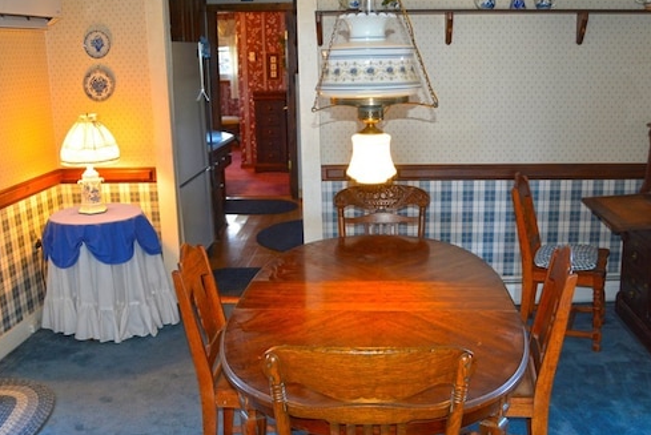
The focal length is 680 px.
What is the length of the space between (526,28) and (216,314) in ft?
8.32

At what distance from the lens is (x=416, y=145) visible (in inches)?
163

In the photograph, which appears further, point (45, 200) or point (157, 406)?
point (45, 200)

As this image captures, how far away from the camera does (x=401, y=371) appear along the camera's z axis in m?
1.60

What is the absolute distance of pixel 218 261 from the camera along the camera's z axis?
209 inches

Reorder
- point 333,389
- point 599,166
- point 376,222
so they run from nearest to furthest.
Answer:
point 333,389 < point 376,222 < point 599,166

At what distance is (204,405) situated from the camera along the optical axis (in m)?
2.37

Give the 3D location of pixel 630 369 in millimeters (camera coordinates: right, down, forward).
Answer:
(1544, 768, 3486)

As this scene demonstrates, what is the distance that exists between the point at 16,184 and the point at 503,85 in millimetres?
2905

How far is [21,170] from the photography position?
12.8ft

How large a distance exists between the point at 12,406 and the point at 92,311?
74cm

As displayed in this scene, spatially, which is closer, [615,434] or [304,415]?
[304,415]

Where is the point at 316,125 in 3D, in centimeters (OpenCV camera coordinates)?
(-5, -52, 384)

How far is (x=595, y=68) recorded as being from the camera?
4011mm

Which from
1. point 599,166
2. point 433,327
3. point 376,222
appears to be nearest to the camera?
point 433,327

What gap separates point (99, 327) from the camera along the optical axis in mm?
3846

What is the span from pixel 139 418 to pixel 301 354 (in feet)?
5.91

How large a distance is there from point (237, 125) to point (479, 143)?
7.02 metres

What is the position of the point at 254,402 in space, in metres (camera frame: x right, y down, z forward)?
(-0.20, 0.52, 1.93)

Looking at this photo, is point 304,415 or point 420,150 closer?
point 304,415

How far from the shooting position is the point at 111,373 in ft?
11.6

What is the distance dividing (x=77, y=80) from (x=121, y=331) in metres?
1.61

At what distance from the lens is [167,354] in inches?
147
